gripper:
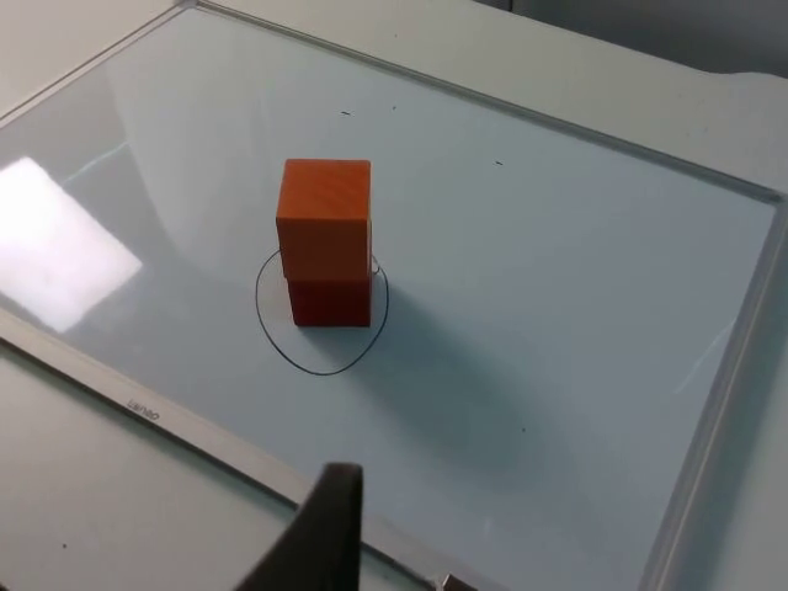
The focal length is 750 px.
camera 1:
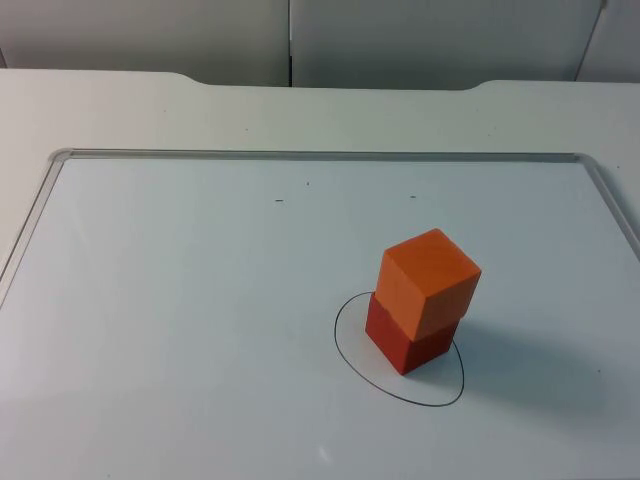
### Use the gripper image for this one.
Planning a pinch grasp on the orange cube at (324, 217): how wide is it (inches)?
~1.9 inches

